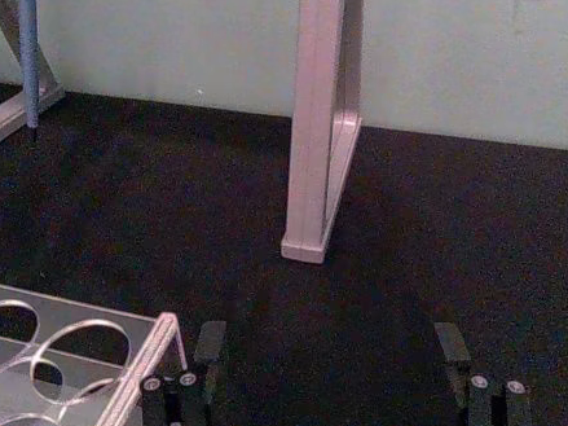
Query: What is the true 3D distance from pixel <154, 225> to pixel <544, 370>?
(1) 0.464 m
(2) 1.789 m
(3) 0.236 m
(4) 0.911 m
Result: 3
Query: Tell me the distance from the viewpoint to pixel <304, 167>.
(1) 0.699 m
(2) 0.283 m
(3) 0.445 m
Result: 2
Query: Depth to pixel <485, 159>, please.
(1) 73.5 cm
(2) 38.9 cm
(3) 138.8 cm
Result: 2
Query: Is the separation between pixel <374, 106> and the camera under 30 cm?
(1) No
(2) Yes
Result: 1
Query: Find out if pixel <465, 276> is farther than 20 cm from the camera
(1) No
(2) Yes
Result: 2
